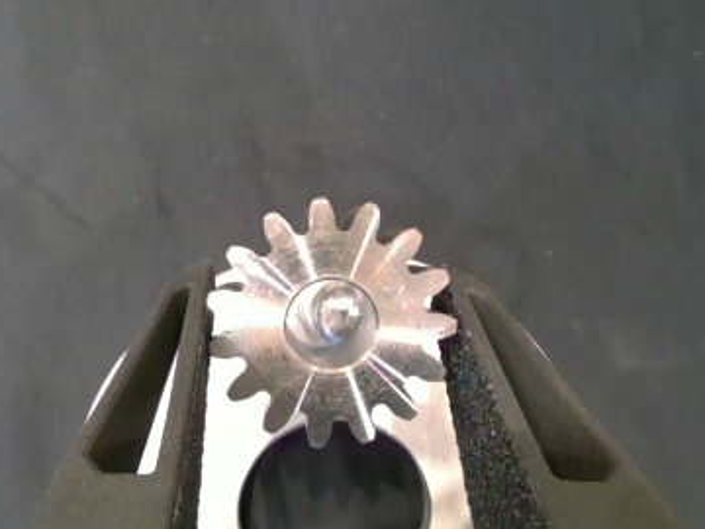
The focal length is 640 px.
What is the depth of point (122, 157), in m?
0.171
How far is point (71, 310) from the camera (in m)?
0.171
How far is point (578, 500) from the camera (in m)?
0.074
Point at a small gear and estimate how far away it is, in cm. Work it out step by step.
Location: (337, 332)
Opposite edges: (317, 198), (343, 420)
Size in the image = sqrt((343 - 317)**2 + (420 - 198)**2) = 224 px
Real size ~ 3.9 cm
Distance from the camera = focal length * real size / size in the image = 640 * 3.9 / 224 = 11.1 cm
